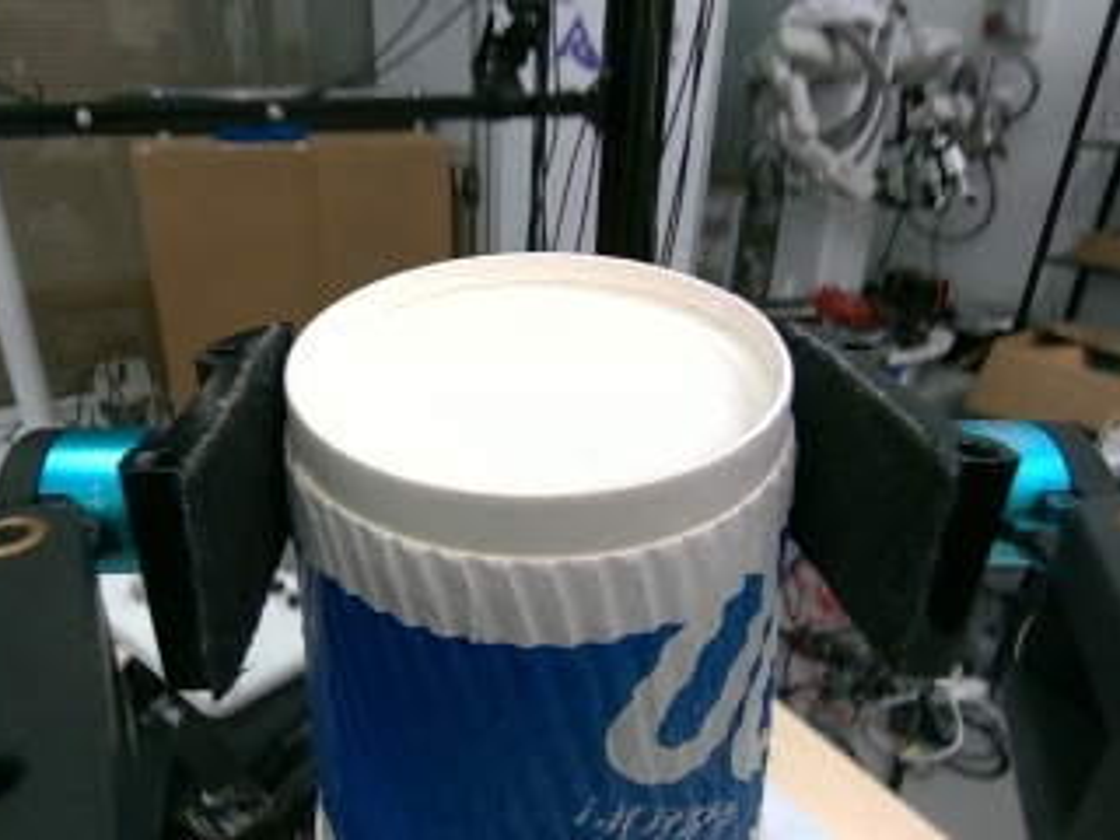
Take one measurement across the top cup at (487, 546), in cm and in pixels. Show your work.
True span: about 5.4 cm
Edge pixels: (302, 546), (782, 546)
Apparent span = 782 - 302 = 480 px
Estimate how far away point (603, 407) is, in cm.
8.6
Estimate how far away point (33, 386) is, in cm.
194.9
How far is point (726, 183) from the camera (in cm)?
310.3
